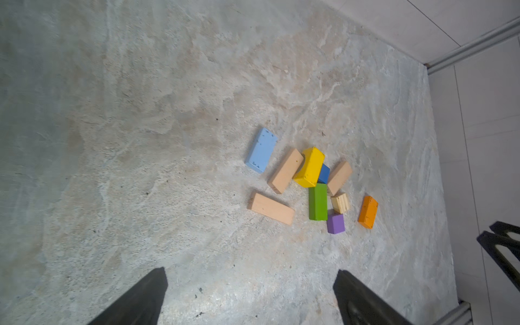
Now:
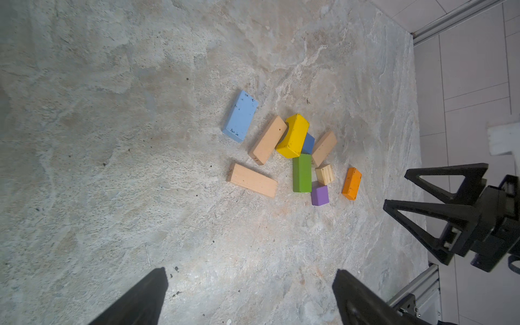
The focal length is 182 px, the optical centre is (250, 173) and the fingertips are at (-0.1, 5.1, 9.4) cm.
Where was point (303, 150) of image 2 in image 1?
[319, 180]
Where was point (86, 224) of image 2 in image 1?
[129, 245]
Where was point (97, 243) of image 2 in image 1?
[137, 263]
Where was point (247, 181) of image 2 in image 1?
[266, 209]
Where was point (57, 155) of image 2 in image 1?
[112, 186]
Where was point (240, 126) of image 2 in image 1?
[261, 159]
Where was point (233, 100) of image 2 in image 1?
[255, 136]
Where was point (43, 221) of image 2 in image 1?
[98, 241]
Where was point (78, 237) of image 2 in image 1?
[123, 256]
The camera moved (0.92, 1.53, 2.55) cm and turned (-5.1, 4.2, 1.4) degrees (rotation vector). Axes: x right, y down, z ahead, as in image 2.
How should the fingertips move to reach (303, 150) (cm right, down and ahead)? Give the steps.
Same point in image 1: (319, 180)
Lens distortion: small, but non-square pixels can throw off triangulation
Depth by eye ≈ 31.2 cm
Right of the camera ≈ 9.1 cm
Down from the camera ≈ -3.7 cm
Offset = (right, down, depth) - fingertips = (9.1, -3.7, 31.2) - (-0.1, 5.1, 9.4) = (9.2, -8.8, 21.8) cm
Is that point where the fingertips would close? no
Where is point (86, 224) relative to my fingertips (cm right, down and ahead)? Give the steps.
Same point in image 1: (129, 245)
Lens distortion: small
Corrected for the turn = (129, 245) rotated by (5.1, -4.2, -1.4) degrees = (115, 233)
Shift in x = 115 - 86 = 29 px
Pixels from centre = 115 - 250 = -135 px
Depth = (focal length × move right - pixels from centre × move ahead) / shift = (182 × 0.92 - (-135) × 2.55) / 29 = (167.44 - (-344.25)) / 29 = 511.69 / 29 = 17.6 cm
Right of the camera ≈ -15.9 cm
Down from the camera ≈ 4.6 cm
Offset = (right, down, depth) - fingertips = (-15.9, 4.6, 17.6) - (-0.1, 5.1, 9.4) = (-15.8, -0.5, 8.2) cm
Is that point where the fingertips would close? no
